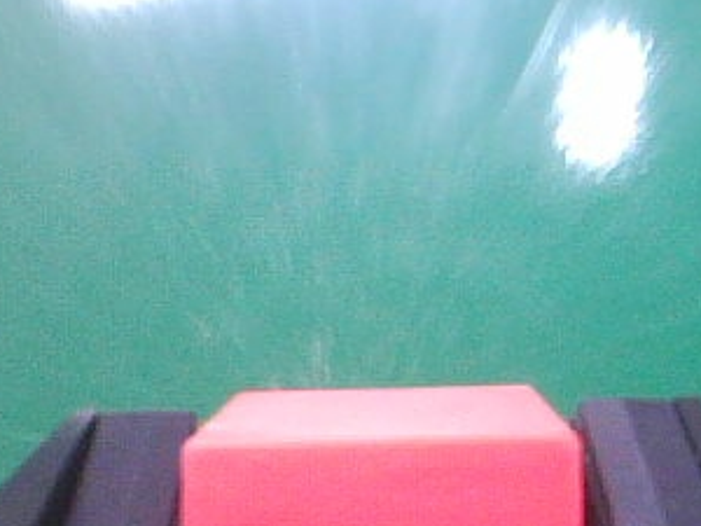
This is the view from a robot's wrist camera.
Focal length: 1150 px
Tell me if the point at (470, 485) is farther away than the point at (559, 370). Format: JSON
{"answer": false}

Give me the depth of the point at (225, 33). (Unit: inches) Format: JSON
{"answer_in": 12.6}

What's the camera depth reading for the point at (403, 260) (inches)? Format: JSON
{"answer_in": 11.8}

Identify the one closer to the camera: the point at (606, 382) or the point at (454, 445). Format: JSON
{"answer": "point at (454, 445)"}

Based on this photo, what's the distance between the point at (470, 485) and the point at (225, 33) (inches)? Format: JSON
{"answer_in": 9.5}

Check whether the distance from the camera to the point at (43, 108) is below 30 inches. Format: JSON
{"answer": true}

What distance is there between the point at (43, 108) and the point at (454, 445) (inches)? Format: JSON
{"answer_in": 9.7}

